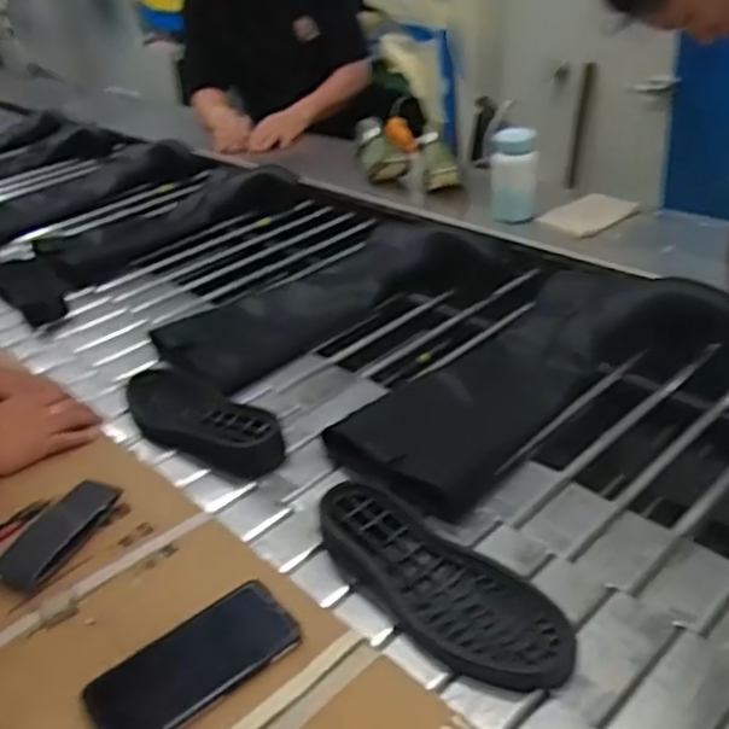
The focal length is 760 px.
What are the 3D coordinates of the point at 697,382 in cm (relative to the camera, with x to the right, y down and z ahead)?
(43.6, 2.3, 99.2)

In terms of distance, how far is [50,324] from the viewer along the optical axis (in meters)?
1.23

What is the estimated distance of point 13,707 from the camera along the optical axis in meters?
0.57

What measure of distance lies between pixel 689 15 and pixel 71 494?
95.1cm

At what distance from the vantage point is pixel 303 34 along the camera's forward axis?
187.0cm

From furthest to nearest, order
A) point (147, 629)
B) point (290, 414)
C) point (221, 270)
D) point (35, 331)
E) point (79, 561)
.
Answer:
point (221, 270)
point (35, 331)
point (290, 414)
point (79, 561)
point (147, 629)

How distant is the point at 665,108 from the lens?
1.29m

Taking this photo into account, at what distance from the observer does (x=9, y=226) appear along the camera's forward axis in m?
1.57

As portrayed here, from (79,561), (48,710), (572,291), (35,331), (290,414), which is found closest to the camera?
(48,710)

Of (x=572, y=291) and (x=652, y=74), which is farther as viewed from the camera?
(x=652, y=74)

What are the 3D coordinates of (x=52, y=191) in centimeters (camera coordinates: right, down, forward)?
(-67.6, -37.5, 163.8)

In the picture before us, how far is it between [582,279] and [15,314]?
887mm

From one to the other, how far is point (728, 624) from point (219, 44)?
1799 mm

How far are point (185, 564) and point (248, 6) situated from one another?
162.6 cm

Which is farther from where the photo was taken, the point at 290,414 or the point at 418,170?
the point at 418,170

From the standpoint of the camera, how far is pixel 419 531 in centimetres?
73.4

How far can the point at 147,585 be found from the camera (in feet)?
2.20

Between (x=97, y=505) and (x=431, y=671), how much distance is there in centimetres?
36.3

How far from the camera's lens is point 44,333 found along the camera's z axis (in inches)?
47.08

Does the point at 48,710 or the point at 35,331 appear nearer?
the point at 48,710

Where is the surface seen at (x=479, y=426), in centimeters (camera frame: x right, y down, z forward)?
(13.3, 7.2, 87.1)

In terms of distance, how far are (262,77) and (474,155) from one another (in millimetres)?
766

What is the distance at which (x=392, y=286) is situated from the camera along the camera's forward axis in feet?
3.83
